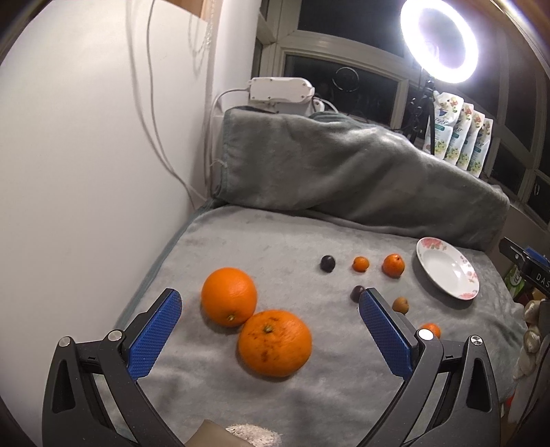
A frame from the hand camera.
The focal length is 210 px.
### Find the distance between the spot at column 110, row 235 and the spot at column 223, row 138.
1. 26.8 centimetres 2. 16.8 centimetres
1. 26.8 centimetres

### Tell me the distance from the viewpoint to the spot at column 113, row 362.
1. 4.7 centimetres 2. 2.4 centimetres 3. 1.2 centimetres
1. 4.7 centimetres

### Distance to the spot at column 223, row 138 exceeds distance to the spot at column 110, row 235 by how much?
1. 2.0 centimetres 2. 17.6 centimetres 3. 8.5 centimetres 4. 4.1 centimetres
2. 17.6 centimetres

### What is the depth value of the spot at column 342, row 161?
1. 9.5 centimetres 2. 18.6 centimetres 3. 72.1 centimetres 4. 36.7 centimetres
4. 36.7 centimetres

### From the camera, how far is the spot at column 389, row 290?
1. 29.4 centimetres 2. 4.5 centimetres 3. 8.4 centimetres 4. 15.7 centimetres
1. 29.4 centimetres

### please estimate depth for the spot at column 195, row 308
1. 14.1 centimetres 2. 8.4 centimetres 3. 23.8 centimetres
3. 23.8 centimetres

